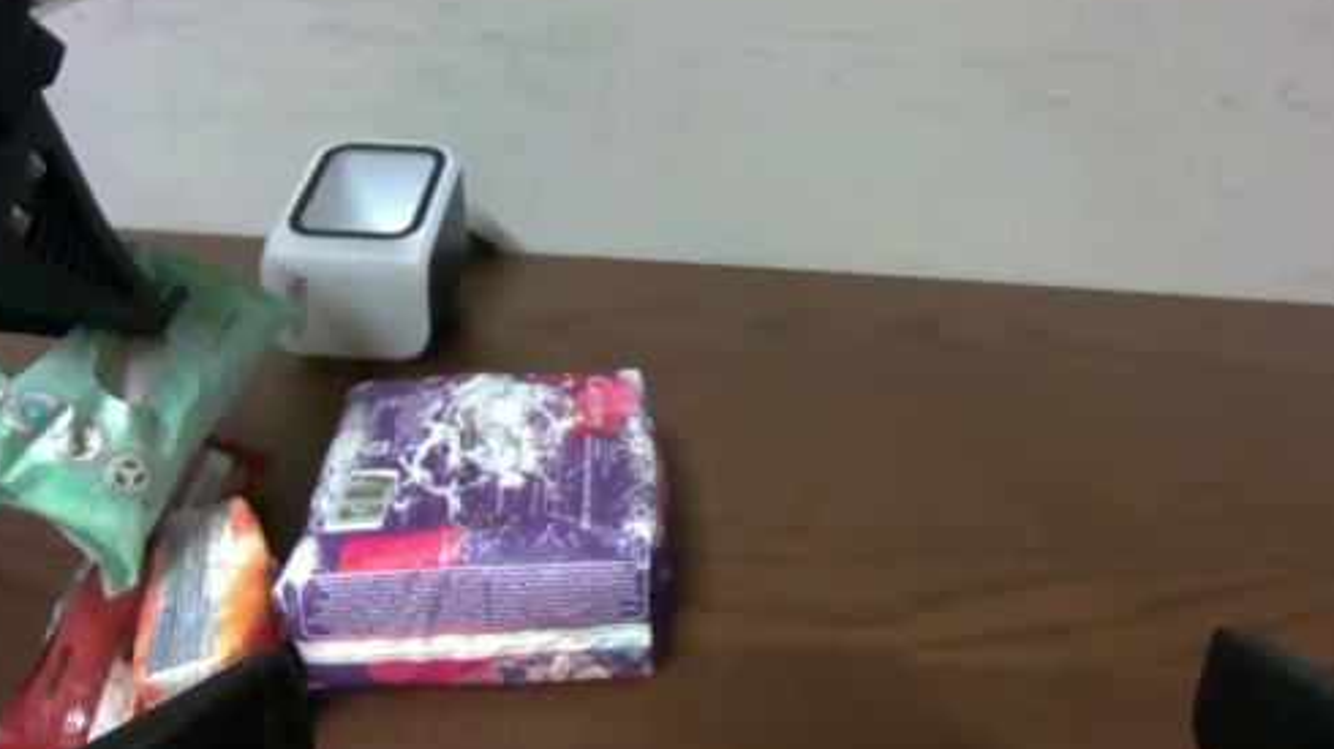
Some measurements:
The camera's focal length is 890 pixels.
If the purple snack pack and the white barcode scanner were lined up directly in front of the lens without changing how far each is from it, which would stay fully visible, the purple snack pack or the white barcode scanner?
the purple snack pack
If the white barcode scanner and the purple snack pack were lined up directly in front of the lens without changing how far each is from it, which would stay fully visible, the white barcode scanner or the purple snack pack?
the purple snack pack
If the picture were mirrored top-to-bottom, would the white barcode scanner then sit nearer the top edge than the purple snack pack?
no
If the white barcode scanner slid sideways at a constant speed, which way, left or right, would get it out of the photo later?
right
